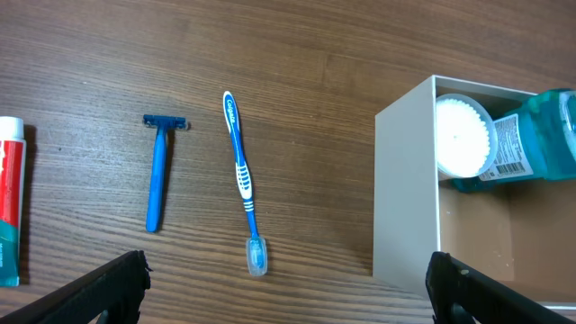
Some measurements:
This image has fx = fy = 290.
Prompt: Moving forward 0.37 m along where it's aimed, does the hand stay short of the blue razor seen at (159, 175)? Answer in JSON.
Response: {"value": false}

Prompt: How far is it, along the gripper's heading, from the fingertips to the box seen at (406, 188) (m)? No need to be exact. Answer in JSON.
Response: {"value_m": 0.16}

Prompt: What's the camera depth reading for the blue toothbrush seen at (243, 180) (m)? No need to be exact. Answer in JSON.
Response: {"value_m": 0.29}

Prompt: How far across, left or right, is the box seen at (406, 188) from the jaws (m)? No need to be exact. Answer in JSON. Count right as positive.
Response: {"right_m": 0.11}

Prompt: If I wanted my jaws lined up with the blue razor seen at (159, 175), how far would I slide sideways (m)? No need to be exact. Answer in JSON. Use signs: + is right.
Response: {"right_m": -0.12}

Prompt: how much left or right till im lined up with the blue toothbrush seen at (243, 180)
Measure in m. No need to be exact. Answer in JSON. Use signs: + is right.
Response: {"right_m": -0.04}

